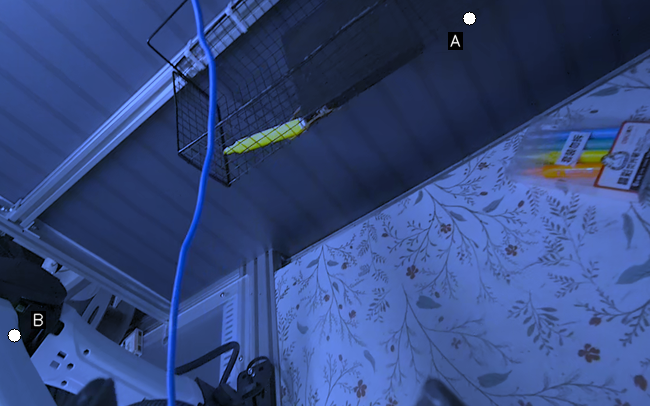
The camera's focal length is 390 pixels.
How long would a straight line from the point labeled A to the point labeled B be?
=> ~60.4 centimetres.
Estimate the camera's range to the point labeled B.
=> ~29.6 centimetres.
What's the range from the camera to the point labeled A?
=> ~53.8 centimetres.
